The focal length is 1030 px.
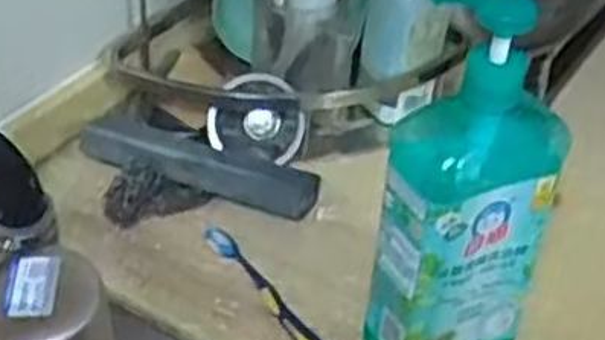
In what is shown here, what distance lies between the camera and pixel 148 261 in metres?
0.799

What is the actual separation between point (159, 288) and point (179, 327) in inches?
1.68

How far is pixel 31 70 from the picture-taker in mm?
991

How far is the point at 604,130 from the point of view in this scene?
988mm

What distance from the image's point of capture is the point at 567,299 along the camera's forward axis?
777 millimetres

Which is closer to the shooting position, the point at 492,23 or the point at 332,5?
the point at 492,23

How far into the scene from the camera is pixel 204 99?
87.6cm

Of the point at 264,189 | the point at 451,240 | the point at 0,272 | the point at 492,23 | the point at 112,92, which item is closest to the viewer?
the point at 0,272

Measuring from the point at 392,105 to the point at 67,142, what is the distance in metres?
0.288

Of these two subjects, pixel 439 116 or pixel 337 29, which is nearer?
pixel 439 116

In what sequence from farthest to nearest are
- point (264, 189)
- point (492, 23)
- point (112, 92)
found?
point (112, 92) > point (264, 189) > point (492, 23)

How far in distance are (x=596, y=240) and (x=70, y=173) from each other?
437mm

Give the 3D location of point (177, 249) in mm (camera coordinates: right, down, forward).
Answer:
(-98, 62, 805)

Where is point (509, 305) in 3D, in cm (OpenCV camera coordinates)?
(13.4, 8.8, 68.1)

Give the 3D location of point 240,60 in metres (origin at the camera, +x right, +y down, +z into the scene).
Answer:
(-0.060, -0.105, 0.977)

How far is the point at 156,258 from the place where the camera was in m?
0.801

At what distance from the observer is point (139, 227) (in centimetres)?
82.2

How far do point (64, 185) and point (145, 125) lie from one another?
87 mm

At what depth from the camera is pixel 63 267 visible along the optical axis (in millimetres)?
403

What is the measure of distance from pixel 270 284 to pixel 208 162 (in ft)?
0.393

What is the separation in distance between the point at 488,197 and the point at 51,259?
288 millimetres

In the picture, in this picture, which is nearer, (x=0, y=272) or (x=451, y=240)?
(x=0, y=272)

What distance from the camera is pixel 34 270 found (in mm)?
399
